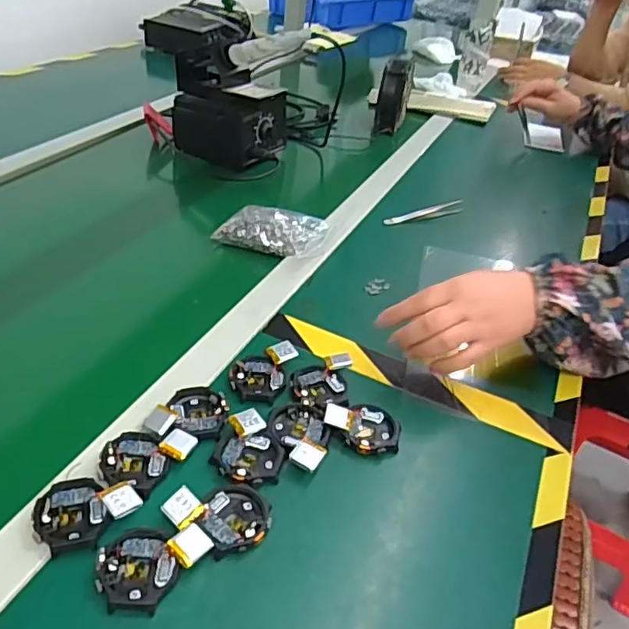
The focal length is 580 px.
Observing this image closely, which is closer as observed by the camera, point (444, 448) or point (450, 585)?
point (450, 585)

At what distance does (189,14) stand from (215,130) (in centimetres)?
75.5

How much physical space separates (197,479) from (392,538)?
0.145 meters

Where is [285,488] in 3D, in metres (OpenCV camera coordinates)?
(-0.022, 0.128, 0.428)

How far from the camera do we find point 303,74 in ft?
5.273

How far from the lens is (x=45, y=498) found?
0.382m

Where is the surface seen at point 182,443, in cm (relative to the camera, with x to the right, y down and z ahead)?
(-9.8, 9.6, 43.2)

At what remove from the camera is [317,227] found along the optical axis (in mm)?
734

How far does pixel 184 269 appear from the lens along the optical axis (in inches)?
41.53

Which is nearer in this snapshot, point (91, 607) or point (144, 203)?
point (91, 607)

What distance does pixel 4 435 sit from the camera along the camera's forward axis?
2.734 ft

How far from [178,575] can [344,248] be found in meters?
0.462

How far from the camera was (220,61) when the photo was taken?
0.888 metres

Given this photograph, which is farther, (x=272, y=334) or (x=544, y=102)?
(x=544, y=102)

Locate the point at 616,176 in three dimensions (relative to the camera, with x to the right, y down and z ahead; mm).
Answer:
(763, -348, 1505)

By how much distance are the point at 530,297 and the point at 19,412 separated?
2.401ft

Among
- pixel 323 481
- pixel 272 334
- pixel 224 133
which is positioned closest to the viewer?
pixel 323 481

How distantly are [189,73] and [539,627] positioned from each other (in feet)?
2.943

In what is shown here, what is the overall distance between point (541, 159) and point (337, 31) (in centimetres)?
102.8

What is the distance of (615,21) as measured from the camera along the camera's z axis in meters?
1.535

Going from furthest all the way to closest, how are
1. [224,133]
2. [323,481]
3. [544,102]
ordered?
1. [544,102]
2. [224,133]
3. [323,481]

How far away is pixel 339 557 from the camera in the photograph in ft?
1.295

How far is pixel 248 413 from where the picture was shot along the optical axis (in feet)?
1.515
